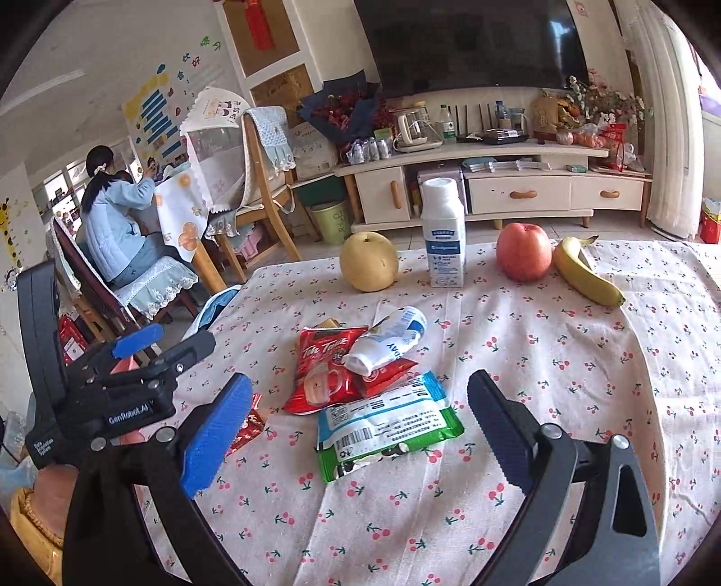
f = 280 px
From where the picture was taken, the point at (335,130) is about 47.6 in away.
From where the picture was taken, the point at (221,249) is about 57.3 in away.
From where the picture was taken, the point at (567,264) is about 11.0 in away.
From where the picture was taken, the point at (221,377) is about 12.7 in away.
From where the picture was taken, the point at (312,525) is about 6.3 in away.
